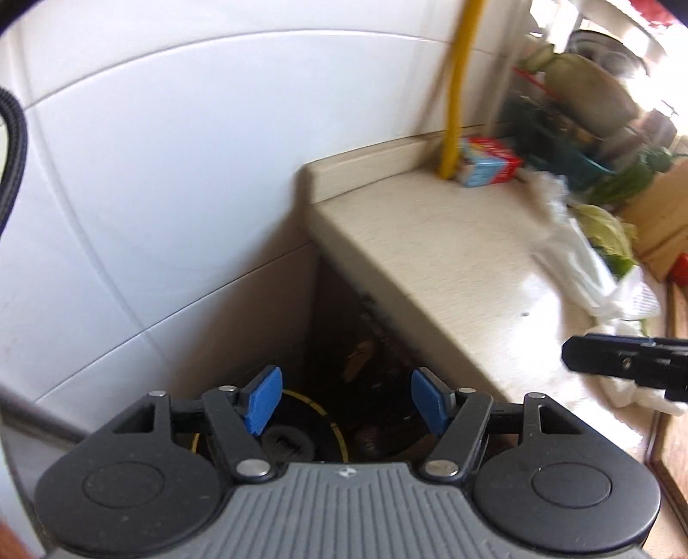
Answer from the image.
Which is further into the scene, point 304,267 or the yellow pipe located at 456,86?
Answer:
Point 304,267 is further away.
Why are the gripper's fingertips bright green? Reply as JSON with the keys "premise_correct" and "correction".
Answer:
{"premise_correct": false, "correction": "The gripper's fingertips are blue, not green."}
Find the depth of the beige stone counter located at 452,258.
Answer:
About 291 millimetres from the camera.
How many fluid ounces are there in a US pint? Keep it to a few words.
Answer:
16 fluid ounces
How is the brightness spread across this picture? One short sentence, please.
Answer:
The top right is bright and washed out, while the gap beside the counter is in deep shadow.
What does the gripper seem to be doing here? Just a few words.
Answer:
Possibly reaching into a gap; the task is unclear
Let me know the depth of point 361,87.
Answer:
Somewhere near 244 millimetres.
